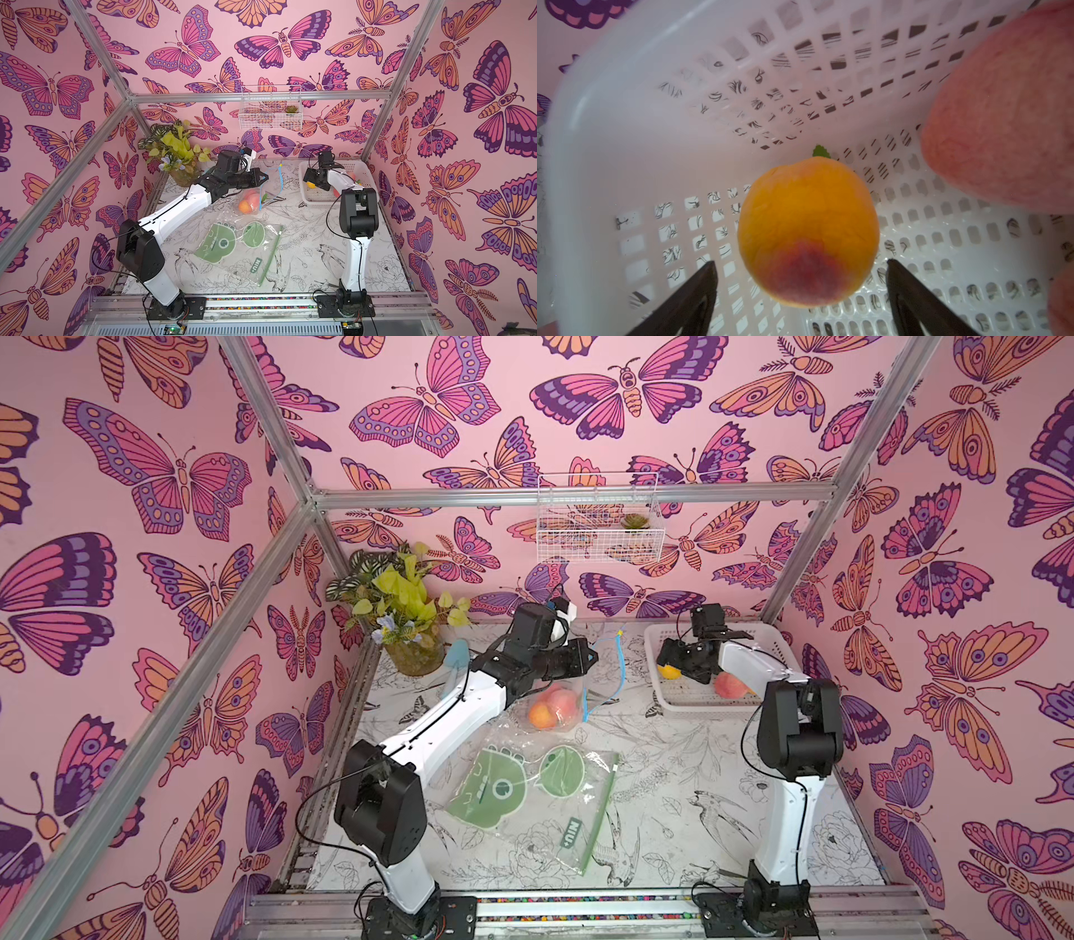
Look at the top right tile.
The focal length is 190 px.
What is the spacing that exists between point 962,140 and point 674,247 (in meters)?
0.13

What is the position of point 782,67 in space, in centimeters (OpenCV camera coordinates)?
(-0.7, -3.7, 7.7)

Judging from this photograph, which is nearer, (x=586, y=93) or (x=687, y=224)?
(x=586, y=93)

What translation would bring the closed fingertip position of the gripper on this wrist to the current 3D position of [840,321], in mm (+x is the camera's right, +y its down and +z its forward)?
(29, 57, 44)

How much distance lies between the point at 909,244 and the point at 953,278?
0.03 meters

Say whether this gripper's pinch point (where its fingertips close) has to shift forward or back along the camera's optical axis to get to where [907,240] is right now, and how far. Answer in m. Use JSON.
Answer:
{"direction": "forward", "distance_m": 0.030}

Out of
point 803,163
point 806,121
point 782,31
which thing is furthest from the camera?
point 806,121

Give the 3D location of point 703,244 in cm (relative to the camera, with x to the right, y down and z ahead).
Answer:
(-5.3, 4.0, 10.3)

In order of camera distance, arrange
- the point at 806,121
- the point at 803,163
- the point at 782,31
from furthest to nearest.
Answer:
the point at 806,121, the point at 803,163, the point at 782,31

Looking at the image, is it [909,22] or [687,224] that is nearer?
[909,22]

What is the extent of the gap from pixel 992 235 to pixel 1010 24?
10.5cm

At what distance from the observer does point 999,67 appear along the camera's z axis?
61 millimetres

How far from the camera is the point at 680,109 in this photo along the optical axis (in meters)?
0.08

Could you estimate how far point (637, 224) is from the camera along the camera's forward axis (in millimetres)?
81

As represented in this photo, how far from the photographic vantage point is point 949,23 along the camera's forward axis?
2.95 inches

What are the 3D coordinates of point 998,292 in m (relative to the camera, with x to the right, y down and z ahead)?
(0.116, 0.070, 0.111)

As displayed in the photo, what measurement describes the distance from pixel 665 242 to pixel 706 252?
0.071 ft

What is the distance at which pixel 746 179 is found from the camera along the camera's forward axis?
132 millimetres

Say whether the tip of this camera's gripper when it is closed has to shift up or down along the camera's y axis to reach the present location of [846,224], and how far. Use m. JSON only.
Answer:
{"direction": "up", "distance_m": 0.028}

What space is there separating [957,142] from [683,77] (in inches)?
4.28

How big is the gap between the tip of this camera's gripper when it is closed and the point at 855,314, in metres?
0.07

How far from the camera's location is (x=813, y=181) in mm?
84

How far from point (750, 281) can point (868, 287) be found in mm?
82

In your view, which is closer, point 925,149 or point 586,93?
point 586,93

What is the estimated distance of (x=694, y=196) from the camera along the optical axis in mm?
102

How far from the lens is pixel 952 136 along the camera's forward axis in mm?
76

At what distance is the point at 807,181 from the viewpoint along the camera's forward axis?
8.3cm
